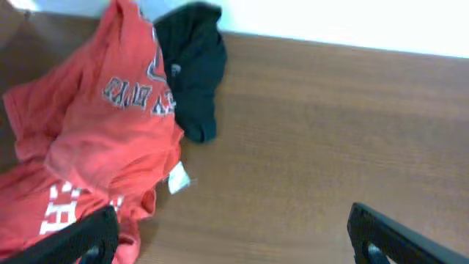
Relative to the camera, the black garment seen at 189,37 sits at a depth of 42.4 centimeters.
Measured from the fingertips, the small white label seen at 179,180 is 28.6 centimeters away.
Seen from the wrist camera, the black garment is offset from the fingertips by 8.2 centimeters left.
